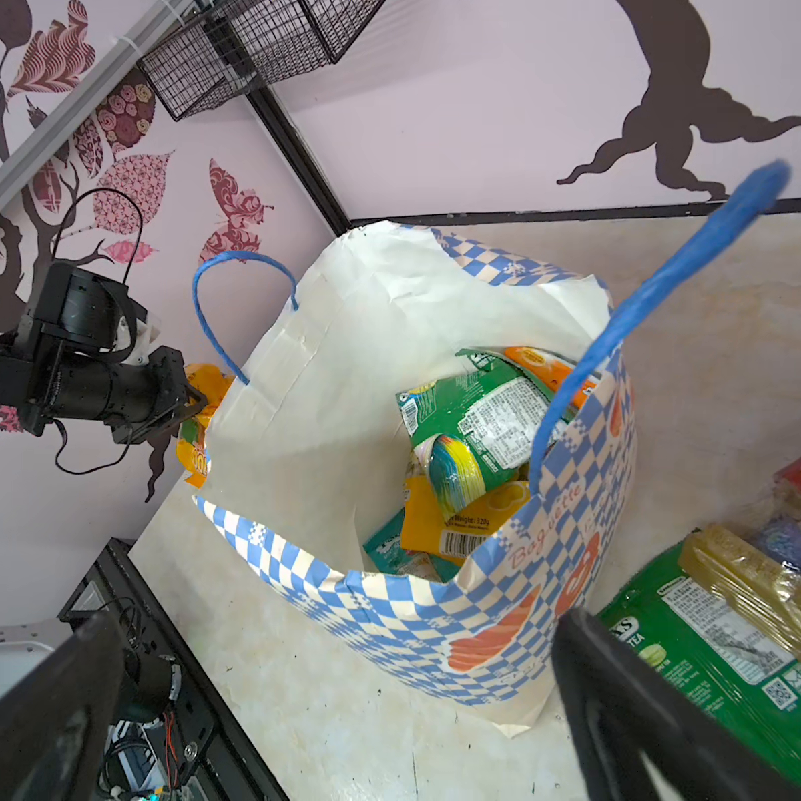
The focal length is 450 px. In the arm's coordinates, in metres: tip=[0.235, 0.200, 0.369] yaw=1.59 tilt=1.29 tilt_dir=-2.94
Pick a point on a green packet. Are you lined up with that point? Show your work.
Green packet: pixel (716, 657)
Going straight down, the gripper lands at: (602, 795)
Error right in the picture ≈ 0.097 m
Error up in the picture ≈ 0.058 m
Picture right, in the arm's axes = (cos(yaw), sin(yaw)) = (cos(1.59), sin(1.59)) = (-0.019, 1.000)
Picture up, in the arm's axes = (-sin(yaw), cos(yaw)) = (-1.000, -0.019)
Move = error right × picture right + error up × picture up = 0.097 × (-0.019, 1.000) + 0.058 × (-1.000, -0.019) = (-0.060, 0.096) m
Target = tip + move = (0.235, 0.200) + (-0.060, 0.096) = (0.175, 0.296) m
Distance to move = √((-0.060)² + 0.096²) = 0.113 m
Lined up (within 0.02 m)? 0.113 ≥ 0.02, so no
